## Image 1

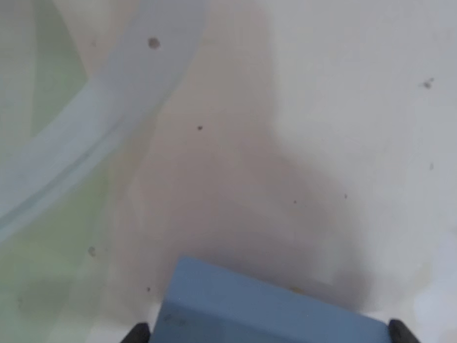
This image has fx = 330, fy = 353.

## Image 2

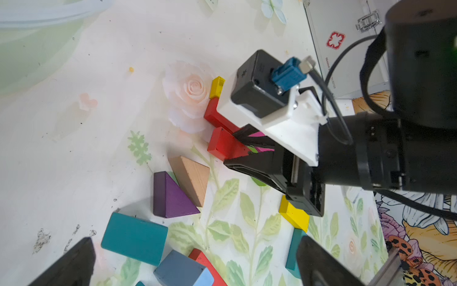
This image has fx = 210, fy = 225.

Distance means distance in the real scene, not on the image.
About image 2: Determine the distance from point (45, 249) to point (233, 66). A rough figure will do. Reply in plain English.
They're about 31 cm apart.

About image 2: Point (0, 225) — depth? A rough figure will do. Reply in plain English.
Roughly 13 cm from the viewpoint.

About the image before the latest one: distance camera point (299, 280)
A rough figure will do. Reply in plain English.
About 10 cm.

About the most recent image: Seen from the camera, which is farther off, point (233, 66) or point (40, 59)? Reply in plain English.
Point (233, 66), it's more distant.

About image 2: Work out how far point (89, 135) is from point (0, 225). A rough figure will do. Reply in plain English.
approx 9 cm

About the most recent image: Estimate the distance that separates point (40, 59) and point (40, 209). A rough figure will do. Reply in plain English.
Best guess: 12 cm.

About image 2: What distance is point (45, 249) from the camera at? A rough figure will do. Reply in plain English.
15 cm from the camera.

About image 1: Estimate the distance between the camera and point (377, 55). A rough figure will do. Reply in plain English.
8 cm.

